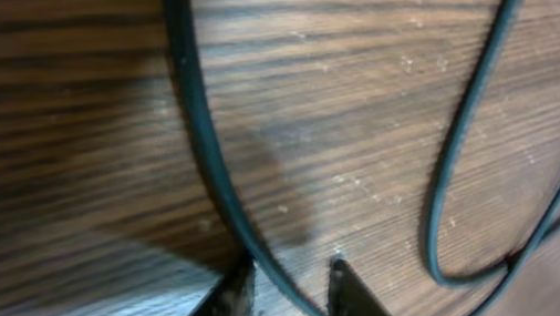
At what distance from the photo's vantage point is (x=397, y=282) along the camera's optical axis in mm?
138

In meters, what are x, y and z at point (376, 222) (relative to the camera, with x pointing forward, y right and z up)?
(0.113, 0.031, -0.020)

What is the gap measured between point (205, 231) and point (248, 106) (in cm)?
3.2

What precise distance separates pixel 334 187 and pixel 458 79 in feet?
0.15

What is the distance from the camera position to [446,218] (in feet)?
0.43

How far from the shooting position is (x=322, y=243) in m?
0.11

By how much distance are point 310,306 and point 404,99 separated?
0.240 ft

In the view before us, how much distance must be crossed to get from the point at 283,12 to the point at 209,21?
0.01 m

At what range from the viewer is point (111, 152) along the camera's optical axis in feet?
0.22

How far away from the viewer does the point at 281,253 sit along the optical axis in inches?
3.97

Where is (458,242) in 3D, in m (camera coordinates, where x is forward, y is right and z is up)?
(0.145, 0.074, -0.035)

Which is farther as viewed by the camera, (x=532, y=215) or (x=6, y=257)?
(x=532, y=215)

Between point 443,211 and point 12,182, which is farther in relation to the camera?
point 443,211

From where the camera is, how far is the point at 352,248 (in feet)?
0.38

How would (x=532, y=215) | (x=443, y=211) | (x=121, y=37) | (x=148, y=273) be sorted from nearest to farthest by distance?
(x=121, y=37) → (x=148, y=273) → (x=443, y=211) → (x=532, y=215)

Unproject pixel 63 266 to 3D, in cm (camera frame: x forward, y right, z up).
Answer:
(7.4, -4.3, -2.2)

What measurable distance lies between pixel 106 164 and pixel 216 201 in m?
0.03

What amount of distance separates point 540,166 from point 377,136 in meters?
0.10

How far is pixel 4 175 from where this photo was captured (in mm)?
62

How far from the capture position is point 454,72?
0.314 feet

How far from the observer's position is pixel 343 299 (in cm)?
7.1

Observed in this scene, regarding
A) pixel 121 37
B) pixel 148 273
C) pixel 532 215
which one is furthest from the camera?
pixel 532 215
